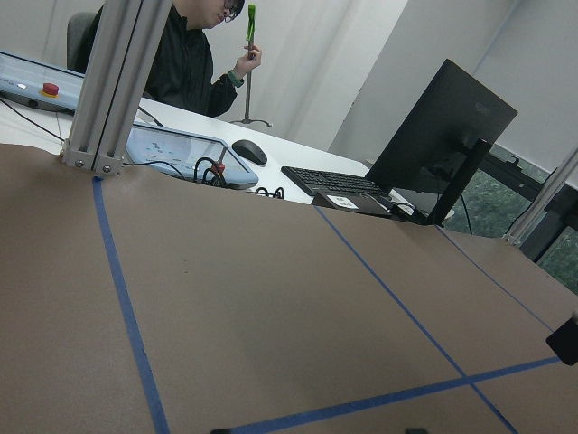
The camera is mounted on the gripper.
**Question:** how far away is the spot at pixel (384, 288) from the camera in this shot
Answer in cm. Digits only.
**Answer:** 63.9

**Question:** how far away is the spot at pixel (307, 28) from the camera in this shot
Answer in cm. Digits only.
**Answer:** 241.6

**Question:** how far away is the spot at pixel (8, 233) from the camera in this shot
Answer in cm. Digits only.
**Answer:** 38.5

**Question:** how far away is the spot at pixel (3, 300) from the camera in this shot
Answer in cm. Digits only.
**Answer:** 32.4

**Question:** how far away is the spot at pixel (54, 307) from the camera in this shot
Answer in cm. Digits only.
**Answer:** 33.9

**Question:** how far away is the spot at pixel (105, 134) from the camera in this shot
Answer in cm. Digits only.
**Answer:** 51.6

